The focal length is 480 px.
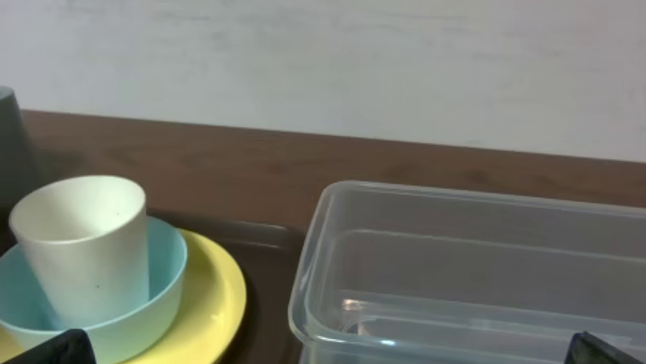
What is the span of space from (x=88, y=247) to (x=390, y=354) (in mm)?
173

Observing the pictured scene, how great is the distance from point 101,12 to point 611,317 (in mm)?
624

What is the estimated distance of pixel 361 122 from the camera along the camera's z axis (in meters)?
0.60

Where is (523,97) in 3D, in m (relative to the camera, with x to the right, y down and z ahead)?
(0.236, -0.099, 0.559)

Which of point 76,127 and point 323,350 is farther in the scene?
point 76,127

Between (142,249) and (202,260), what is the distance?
7.4 cm

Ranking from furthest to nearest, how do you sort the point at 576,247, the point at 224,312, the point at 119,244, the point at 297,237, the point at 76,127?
the point at 76,127, the point at 297,237, the point at 224,312, the point at 576,247, the point at 119,244

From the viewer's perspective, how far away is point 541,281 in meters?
0.31

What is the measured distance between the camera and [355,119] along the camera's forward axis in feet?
1.98

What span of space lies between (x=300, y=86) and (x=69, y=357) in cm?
53.2

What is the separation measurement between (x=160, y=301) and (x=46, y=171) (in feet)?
1.05

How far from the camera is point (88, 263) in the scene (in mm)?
260

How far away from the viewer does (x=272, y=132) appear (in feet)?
2.04

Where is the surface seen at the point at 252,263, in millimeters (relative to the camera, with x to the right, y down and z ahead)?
(-57, 66, 382)

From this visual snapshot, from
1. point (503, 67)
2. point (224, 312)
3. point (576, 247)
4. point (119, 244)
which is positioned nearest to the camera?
point (119, 244)

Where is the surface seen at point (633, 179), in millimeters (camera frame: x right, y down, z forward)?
(355, -3, 538)

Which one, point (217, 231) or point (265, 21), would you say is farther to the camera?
point (265, 21)

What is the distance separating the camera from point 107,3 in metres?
0.59

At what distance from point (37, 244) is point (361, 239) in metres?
0.19

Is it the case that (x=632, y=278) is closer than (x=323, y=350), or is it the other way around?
(x=323, y=350)

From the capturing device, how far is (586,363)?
8.5 cm

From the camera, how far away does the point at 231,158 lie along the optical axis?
1.824 feet

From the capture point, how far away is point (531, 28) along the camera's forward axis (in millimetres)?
524
